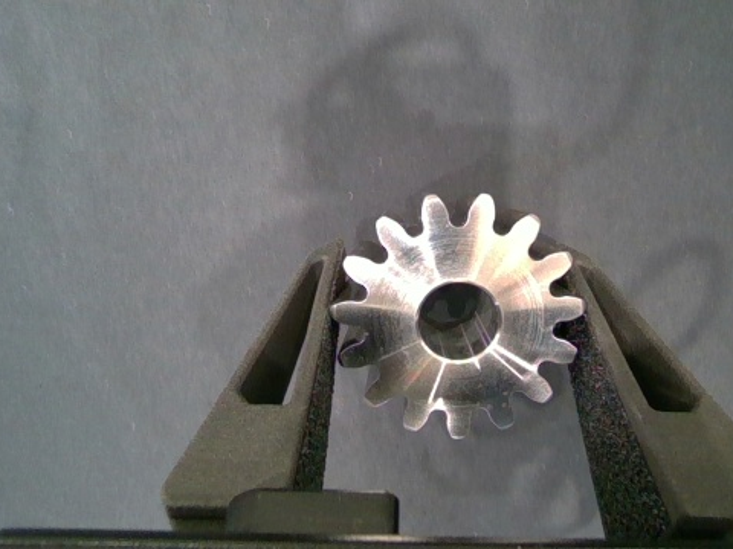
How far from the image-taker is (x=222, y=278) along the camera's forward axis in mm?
145

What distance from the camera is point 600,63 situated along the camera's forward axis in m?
0.124

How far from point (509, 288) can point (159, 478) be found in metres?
0.133

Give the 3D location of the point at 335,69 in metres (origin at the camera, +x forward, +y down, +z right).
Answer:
(0.127, -0.053, -0.008)

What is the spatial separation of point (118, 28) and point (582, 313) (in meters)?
0.129

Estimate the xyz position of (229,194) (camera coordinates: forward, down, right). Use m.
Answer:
(0.138, -0.022, -0.037)

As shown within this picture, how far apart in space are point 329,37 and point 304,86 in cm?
1.3

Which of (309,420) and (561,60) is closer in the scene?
(309,420)

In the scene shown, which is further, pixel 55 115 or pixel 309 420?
pixel 55 115

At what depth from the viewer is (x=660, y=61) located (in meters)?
0.123

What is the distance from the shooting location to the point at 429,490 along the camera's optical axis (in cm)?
16.3

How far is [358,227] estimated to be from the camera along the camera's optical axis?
13.8cm

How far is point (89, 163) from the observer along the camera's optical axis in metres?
0.137

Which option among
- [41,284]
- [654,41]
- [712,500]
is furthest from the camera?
[41,284]

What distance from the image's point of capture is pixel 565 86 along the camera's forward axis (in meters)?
0.126

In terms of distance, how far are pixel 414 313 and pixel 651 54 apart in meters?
0.095

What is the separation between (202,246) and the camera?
0.467ft

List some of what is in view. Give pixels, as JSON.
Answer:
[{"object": "larger gear", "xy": [460, 311]}]
